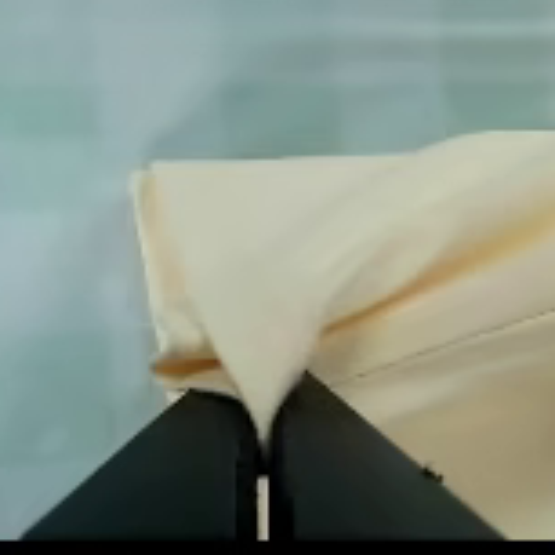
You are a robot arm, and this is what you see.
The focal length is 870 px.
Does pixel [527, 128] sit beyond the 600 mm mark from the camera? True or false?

False.

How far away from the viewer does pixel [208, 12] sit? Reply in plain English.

Roughly 272 mm from the viewpoint.

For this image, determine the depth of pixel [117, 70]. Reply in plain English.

Depth: 266 mm.

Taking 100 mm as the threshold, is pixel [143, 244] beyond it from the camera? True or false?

True.

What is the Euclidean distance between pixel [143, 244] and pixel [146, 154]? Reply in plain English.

It's about 29 mm.

